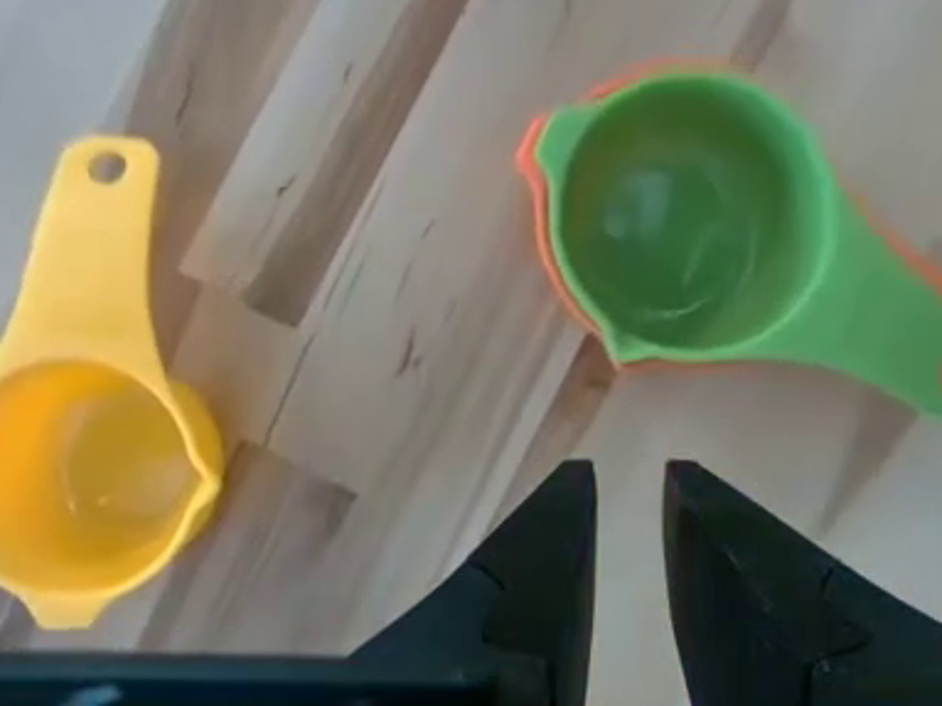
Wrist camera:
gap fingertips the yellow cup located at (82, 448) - 22.2 centimetres
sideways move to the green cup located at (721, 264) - 4.1 centimetres to the right
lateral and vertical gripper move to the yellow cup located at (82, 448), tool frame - 16.7 centimetres to the left, then 5.9 centimetres down
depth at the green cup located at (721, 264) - 26.6 centimetres
